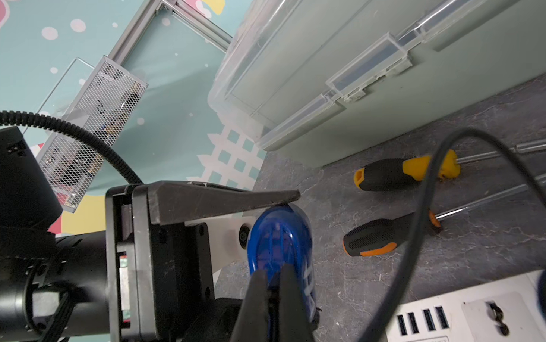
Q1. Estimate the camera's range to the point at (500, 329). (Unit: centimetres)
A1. roughly 15.8 cm

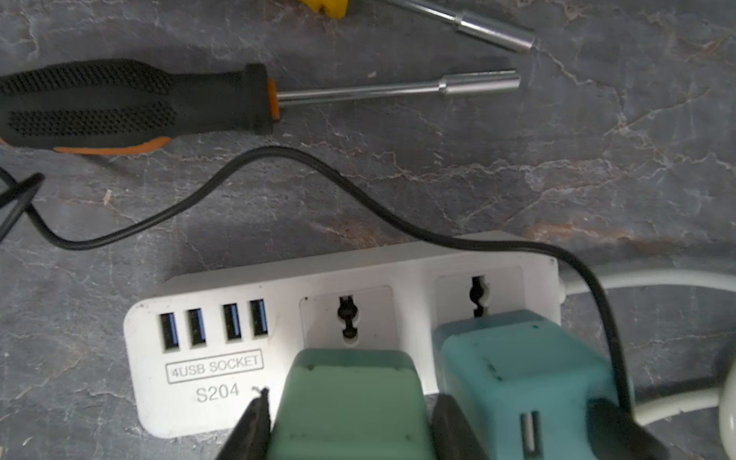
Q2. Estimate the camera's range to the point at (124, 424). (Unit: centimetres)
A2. roughly 15.3 cm

